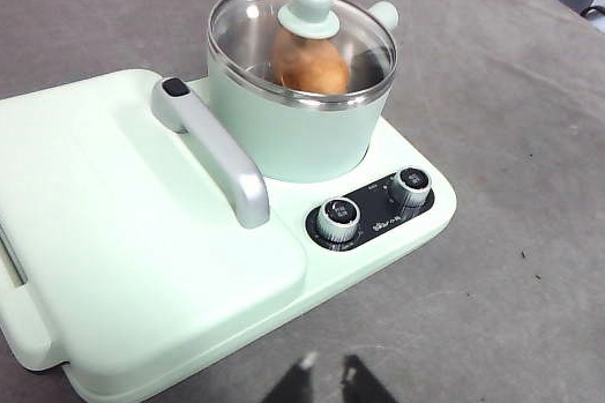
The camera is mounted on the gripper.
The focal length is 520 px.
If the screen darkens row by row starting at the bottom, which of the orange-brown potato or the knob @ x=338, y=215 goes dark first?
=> the knob
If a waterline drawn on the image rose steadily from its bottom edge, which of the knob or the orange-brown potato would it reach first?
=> the knob
